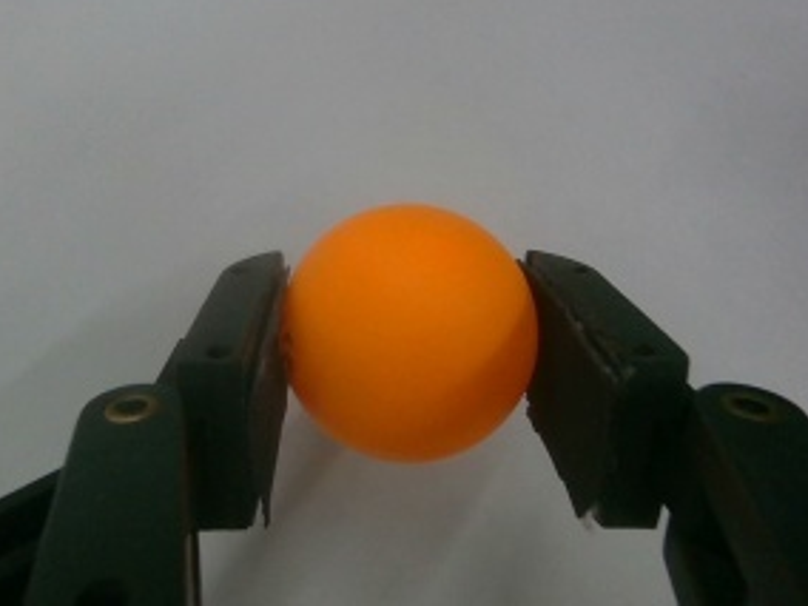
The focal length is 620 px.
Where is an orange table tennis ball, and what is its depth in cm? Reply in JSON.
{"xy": [408, 322], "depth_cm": 7.1}
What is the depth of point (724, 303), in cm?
16.9
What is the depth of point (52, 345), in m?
0.13
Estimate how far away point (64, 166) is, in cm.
15.6
